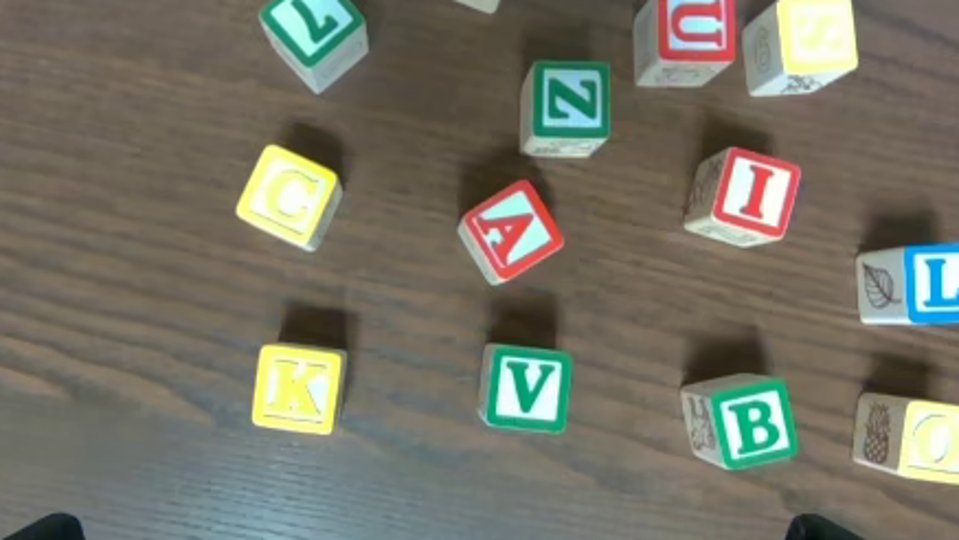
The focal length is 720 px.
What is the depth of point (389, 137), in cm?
29.7
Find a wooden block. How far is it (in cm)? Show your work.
Pixel: (292, 196)
Edge pixels: (274, 232), (310, 160)
Span in the image = √((310 - 274)² + (232 - 160)²) = 80 px
Actual span ≈ 3.0 cm
Depth = focal length × actual span / span in the image = 720 × 3.0 / 80 = 27.0 cm
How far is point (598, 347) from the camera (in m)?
0.298
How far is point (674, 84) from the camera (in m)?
0.298
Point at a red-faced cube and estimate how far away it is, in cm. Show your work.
Pixel: (512, 235)
Edge pixels: (474, 255), (546, 210)
Span in the image = √((546 - 474)² + (255 - 210)²) = 85 px
Actual span ≈ 3.2 cm
Depth = focal length × actual span / span in the image = 720 × 3.2 / 85 = 27.1 cm
